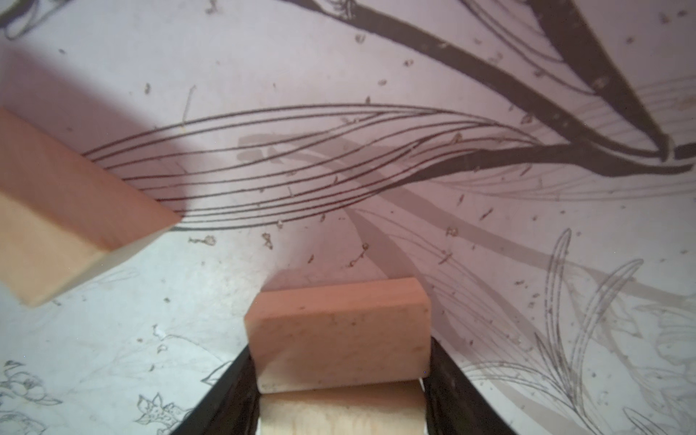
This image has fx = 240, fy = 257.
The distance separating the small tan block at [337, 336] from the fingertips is 2.2 cm.
